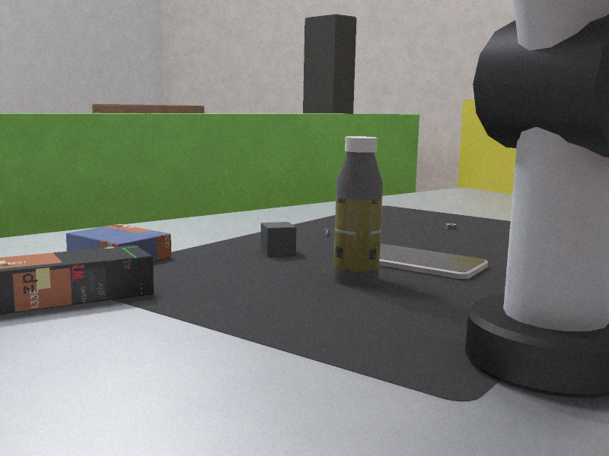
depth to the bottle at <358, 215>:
62.4 centimetres.
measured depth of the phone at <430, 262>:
70.3 centimetres.
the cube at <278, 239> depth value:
74.5 centimetres.
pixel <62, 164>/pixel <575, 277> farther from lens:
Pixel <62, 164>.
